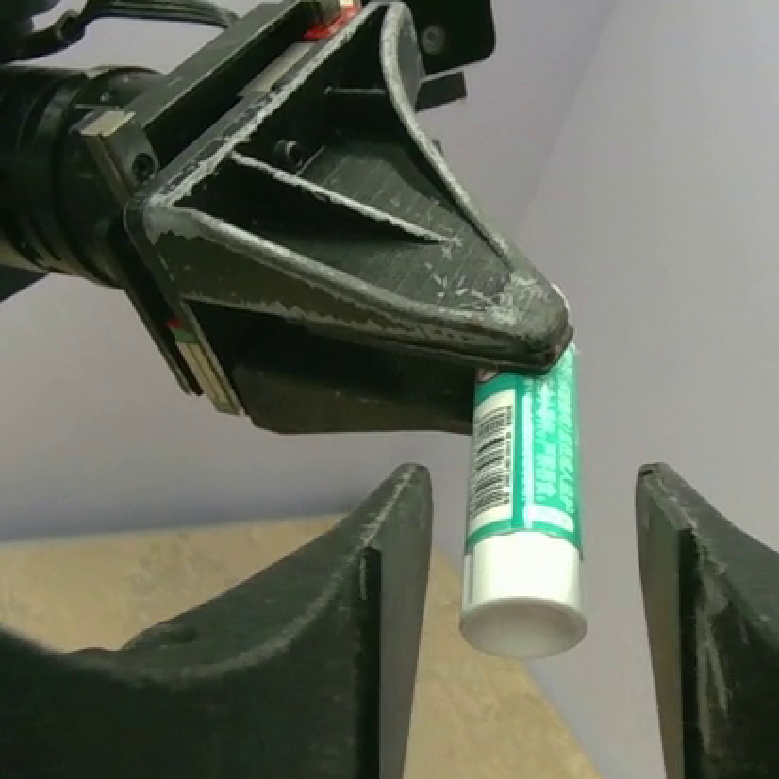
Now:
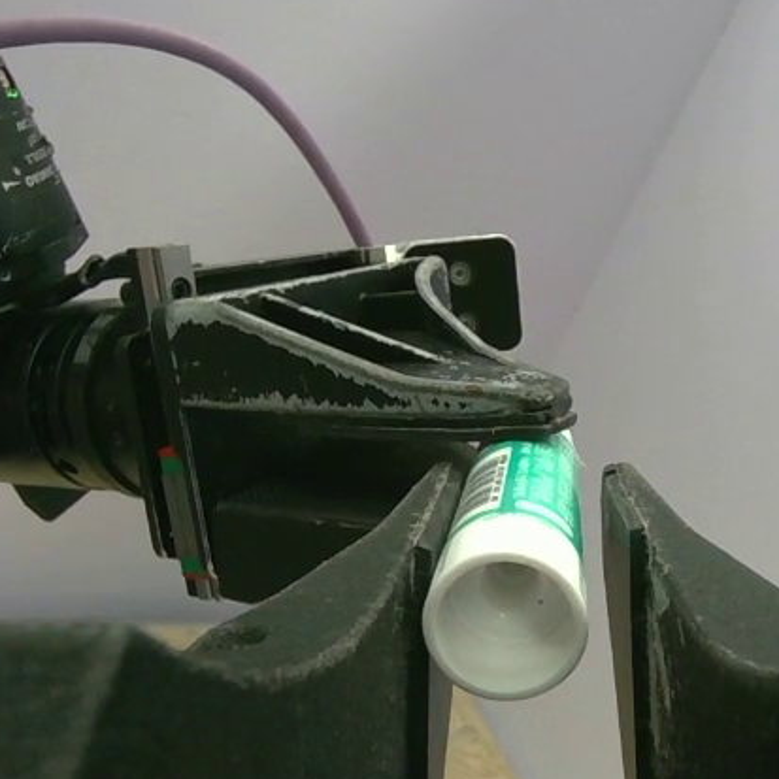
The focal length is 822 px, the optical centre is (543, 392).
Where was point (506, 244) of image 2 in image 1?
moved
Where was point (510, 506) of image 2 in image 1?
moved
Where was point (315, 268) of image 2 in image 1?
moved
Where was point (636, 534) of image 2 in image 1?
on the gripper
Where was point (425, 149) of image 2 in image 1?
hidden
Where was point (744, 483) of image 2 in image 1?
[703, 355]
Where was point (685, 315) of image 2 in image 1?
[640, 194]
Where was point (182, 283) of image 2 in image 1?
moved
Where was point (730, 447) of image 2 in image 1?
[689, 322]
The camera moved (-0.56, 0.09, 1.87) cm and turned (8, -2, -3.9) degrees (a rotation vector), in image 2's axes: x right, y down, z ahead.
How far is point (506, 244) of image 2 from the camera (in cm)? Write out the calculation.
Same point in image 1: it moved, so can't triangulate
Depth ≈ 28.7 cm
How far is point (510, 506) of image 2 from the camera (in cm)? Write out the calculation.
Same point in image 1: it moved, so can't triangulate
Depth ≈ 11.0 cm
